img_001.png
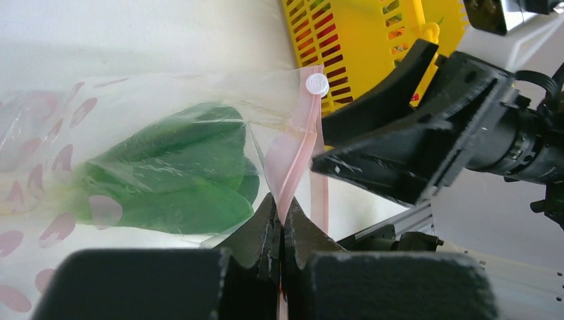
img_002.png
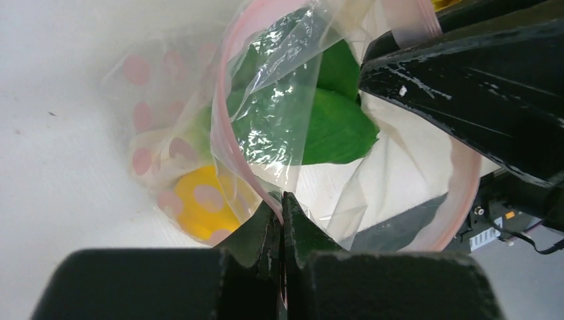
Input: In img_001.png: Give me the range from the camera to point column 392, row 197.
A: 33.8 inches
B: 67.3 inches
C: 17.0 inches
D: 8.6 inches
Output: D
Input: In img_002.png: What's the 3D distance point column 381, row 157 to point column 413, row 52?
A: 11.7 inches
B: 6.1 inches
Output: A
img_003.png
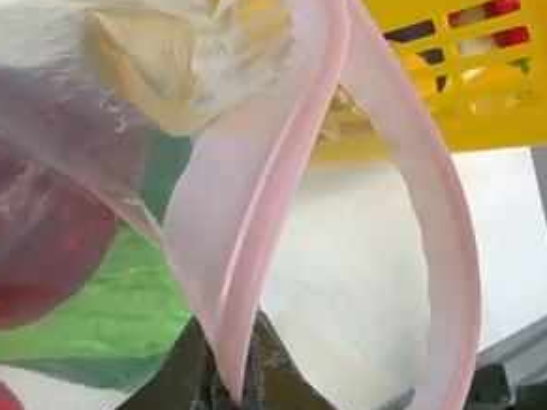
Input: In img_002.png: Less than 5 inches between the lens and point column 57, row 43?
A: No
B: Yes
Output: A
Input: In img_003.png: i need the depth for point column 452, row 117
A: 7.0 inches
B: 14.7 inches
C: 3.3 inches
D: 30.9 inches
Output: B
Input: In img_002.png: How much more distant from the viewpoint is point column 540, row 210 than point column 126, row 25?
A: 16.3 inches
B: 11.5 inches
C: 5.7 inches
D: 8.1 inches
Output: C
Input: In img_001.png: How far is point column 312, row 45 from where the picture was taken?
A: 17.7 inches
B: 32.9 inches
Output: A
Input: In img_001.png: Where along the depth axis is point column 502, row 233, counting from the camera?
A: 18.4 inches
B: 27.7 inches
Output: B
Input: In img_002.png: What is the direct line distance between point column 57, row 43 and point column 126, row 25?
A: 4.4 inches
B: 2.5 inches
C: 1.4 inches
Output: B
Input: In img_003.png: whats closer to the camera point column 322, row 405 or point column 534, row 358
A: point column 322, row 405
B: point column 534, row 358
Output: A
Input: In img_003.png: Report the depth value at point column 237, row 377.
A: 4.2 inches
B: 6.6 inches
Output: A
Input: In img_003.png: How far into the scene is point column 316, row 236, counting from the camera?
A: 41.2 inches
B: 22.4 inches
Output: B
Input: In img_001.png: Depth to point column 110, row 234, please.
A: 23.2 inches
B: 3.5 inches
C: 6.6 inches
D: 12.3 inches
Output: D
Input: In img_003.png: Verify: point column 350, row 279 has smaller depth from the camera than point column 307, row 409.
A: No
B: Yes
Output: A
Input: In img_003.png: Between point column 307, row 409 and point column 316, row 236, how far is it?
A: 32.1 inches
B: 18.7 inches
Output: B
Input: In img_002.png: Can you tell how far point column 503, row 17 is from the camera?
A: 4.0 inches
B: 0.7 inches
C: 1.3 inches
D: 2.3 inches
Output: A
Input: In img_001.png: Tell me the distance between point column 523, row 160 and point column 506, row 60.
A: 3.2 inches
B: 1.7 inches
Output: A
